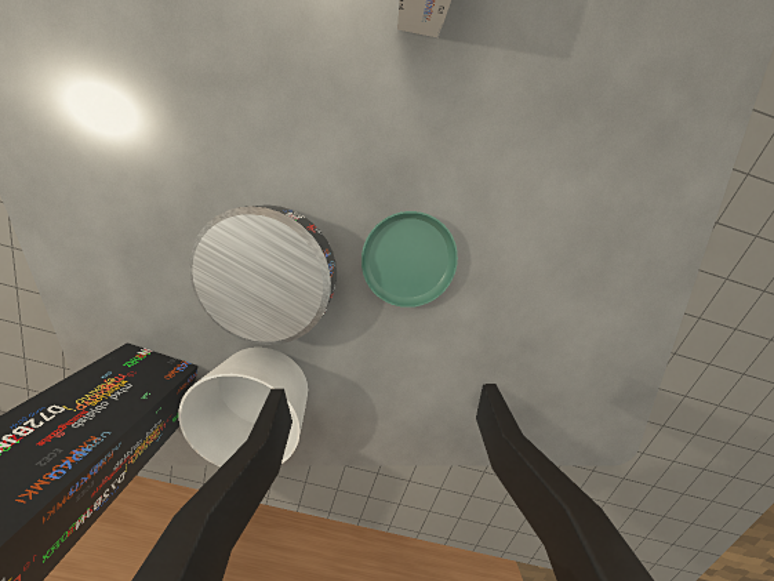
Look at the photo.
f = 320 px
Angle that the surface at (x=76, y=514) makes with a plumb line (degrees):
0
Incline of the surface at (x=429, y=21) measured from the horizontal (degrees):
90
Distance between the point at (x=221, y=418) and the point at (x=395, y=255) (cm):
18.1
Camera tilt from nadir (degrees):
16
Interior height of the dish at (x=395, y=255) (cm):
0.7
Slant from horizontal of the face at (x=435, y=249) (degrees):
0
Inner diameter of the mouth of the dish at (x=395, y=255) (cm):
6.1
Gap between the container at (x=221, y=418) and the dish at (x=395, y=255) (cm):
8.3
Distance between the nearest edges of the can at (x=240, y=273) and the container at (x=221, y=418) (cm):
1.6
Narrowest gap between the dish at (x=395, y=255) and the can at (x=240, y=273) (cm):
1.7
